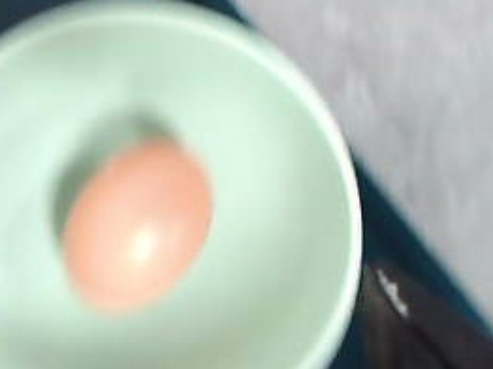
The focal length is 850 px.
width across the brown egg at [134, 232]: 2.4in
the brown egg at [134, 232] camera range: 11.8in
